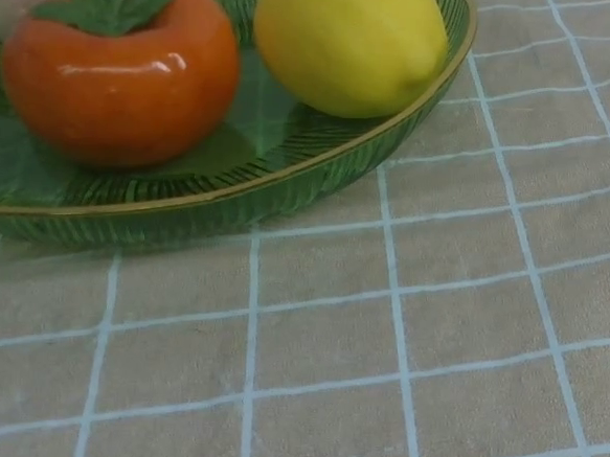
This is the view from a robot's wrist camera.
In this image, the depth of pixel (187,1) is roughly 37.8 cm.
The camera sees the lemon @ (349,31) at a depth of 36.0 cm.
From the viewpoint of this photo, pixel (88,101) is 35.9 cm away.
Relative to the camera, the persimmon @ (120,75) sits at a depth of 35.6 cm.
The persimmon @ (120,75) and the lemon @ (349,31) are 8.3 cm apart.
Relative to the camera, pixel (534,316) sits at a depth of 30.1 cm.
The depth of pixel (117,241) is 34.0 cm.
